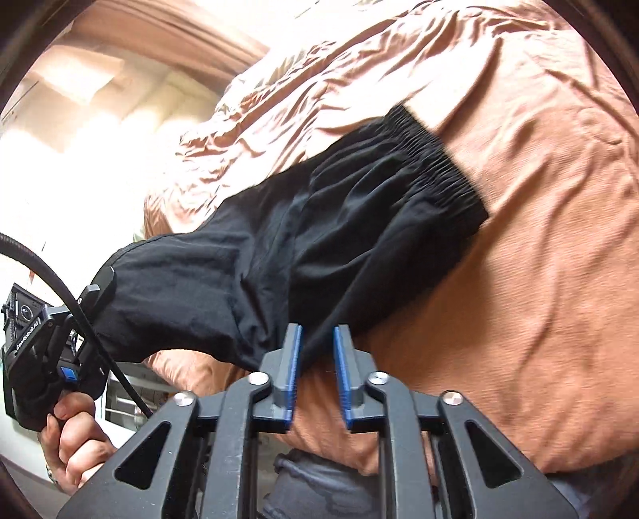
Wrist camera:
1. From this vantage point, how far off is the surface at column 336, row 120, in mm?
349 millimetres
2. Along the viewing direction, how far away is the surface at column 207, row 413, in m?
0.07 metres
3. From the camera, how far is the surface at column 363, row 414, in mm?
67 millimetres
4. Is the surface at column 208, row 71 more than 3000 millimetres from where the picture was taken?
No
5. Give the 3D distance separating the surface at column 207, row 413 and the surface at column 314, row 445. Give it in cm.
14 centimetres
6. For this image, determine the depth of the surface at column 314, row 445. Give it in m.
0.17 metres
